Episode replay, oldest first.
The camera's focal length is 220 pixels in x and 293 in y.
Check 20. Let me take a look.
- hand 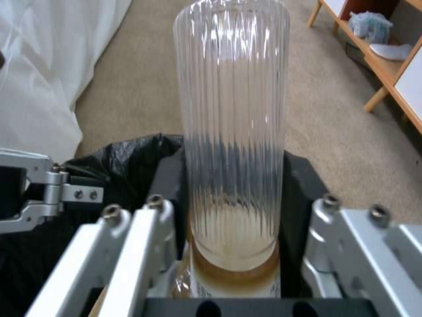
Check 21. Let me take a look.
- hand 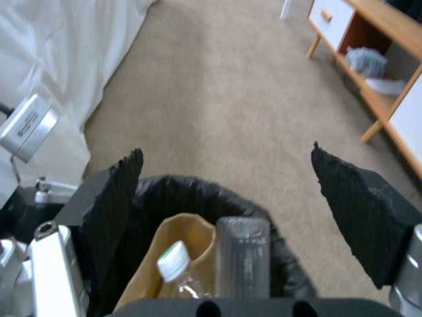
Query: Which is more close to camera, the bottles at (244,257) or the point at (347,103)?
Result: bottles at (244,257)
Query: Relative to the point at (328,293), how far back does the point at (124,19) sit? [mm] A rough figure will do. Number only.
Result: 477
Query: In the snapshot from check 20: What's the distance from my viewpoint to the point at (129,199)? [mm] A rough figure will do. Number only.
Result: 188
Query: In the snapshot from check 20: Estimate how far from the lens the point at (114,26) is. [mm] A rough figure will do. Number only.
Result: 1025
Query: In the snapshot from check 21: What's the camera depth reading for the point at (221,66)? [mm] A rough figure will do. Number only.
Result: 1276
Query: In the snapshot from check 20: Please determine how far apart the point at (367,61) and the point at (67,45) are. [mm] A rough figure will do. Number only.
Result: 1266
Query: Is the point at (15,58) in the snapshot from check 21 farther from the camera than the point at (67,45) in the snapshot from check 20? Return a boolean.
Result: false
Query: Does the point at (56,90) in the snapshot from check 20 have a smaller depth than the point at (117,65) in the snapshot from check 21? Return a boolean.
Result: true
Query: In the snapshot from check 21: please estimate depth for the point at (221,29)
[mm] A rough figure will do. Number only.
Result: 1603
